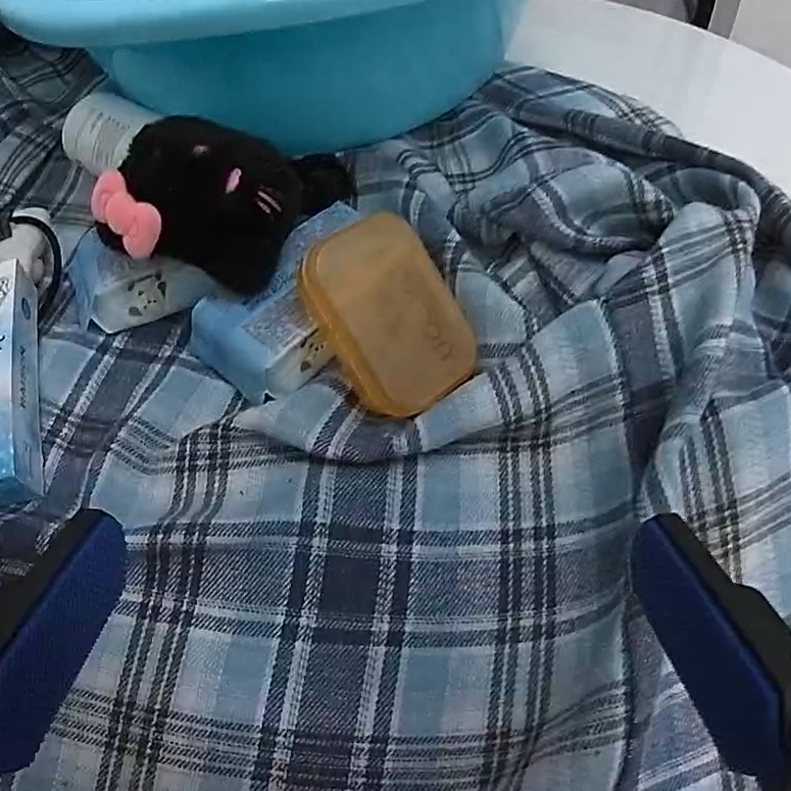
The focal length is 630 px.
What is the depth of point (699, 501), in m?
0.16
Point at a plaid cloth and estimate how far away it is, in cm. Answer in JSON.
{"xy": [379, 721], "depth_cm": 14.5}
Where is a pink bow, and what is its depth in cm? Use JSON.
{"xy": [135, 218], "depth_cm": 19.3}
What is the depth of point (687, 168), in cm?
23.8
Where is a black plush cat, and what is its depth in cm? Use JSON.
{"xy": [198, 191], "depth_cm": 19.1}
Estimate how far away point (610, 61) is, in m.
0.37
